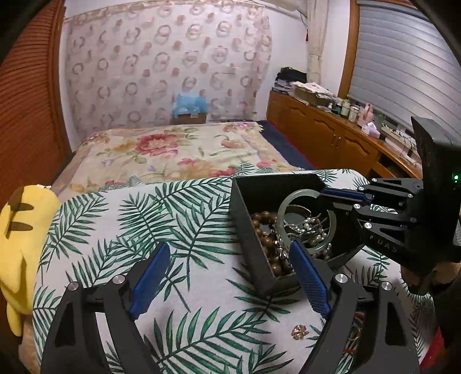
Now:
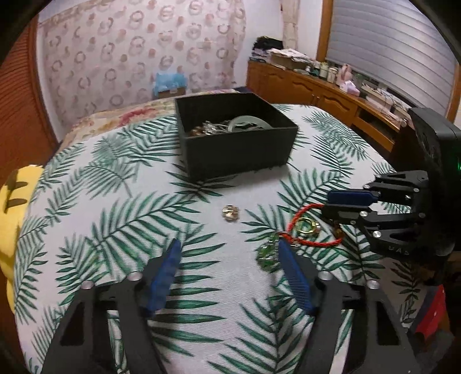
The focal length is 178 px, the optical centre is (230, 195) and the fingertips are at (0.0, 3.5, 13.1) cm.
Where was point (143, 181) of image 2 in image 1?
[201, 290]
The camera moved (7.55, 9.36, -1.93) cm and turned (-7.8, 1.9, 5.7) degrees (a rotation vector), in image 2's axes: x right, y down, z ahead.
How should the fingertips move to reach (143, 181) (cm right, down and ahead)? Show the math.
In image 1: (201, 290)
Lens distortion: too large to triangulate
Depth by eye ≈ 19.0 cm
Right of the camera ≈ -10.1 cm
Down from the camera ≈ -1.7 cm
From the fingertips = (right, down, depth) − fingertips = (-10.1, -1.7, 19.0) − (0.0, 3.5, 13.1) = (-10.1, -5.2, 5.9) cm
Between the fingers? no
